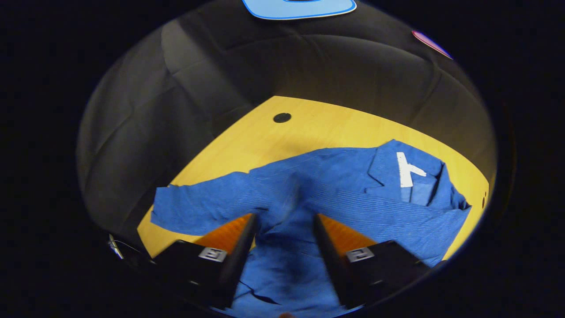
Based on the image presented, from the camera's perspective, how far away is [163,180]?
58.4 cm

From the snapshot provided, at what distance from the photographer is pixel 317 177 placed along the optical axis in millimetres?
241

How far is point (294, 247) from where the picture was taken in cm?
16.6

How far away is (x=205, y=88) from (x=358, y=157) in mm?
617

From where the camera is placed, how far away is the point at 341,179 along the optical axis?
22.8cm

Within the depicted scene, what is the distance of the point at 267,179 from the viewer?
0.843 feet

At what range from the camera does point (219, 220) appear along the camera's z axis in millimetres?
215

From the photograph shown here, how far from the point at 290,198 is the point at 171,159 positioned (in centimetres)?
62.9

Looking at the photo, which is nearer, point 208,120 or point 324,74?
point 324,74

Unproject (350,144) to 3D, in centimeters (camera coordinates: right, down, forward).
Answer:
(14.9, -4.5, 28.9)

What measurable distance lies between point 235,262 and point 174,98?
639mm

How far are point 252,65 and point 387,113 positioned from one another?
475 millimetres

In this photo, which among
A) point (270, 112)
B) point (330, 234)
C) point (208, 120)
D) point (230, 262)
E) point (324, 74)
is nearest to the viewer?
point (230, 262)

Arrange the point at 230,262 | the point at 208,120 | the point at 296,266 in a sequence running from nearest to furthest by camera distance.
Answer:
1. the point at 230,262
2. the point at 296,266
3. the point at 208,120

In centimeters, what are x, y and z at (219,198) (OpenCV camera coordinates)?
(-12.7, 8.1, 25.1)

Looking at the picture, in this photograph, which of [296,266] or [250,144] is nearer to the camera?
[296,266]

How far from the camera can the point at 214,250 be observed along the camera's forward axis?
6.4cm

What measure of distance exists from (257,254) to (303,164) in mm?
195

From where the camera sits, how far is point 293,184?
24.1 cm

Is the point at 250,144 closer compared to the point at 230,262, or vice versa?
the point at 230,262

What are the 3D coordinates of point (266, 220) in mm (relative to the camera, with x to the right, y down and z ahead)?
(-26, 102, 202)

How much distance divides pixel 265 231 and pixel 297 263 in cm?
7.4

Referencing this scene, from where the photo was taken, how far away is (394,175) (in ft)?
0.681
